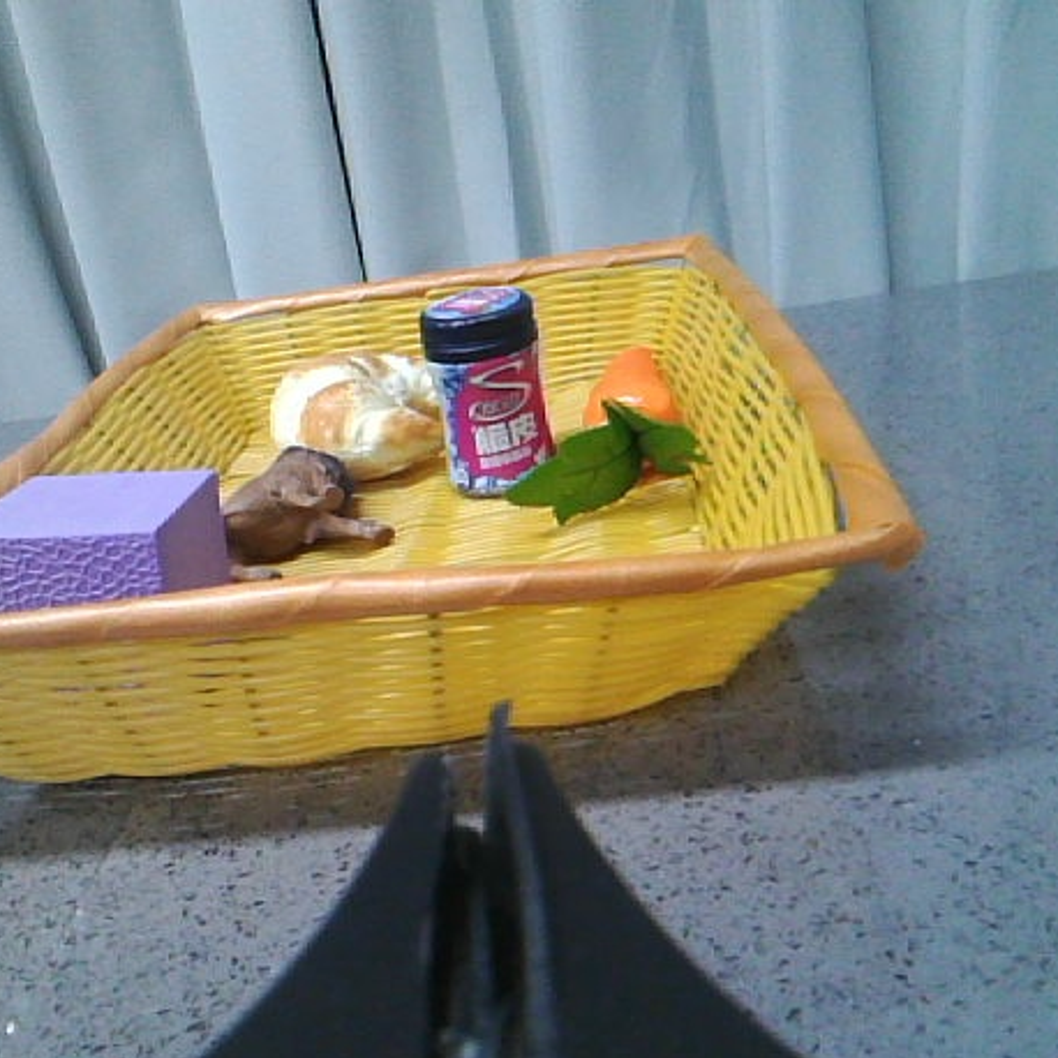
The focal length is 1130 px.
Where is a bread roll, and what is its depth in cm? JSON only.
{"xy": [359, 405], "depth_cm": 49.6}
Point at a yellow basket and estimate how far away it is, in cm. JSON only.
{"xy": [627, 606], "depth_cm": 25.8}
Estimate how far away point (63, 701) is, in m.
0.28
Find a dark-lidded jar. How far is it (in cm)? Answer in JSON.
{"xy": [481, 347], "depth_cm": 45.1}
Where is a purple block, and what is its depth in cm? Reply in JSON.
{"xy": [82, 537], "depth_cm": 30.8}
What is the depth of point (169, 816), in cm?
30.9
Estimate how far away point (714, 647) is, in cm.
27.5
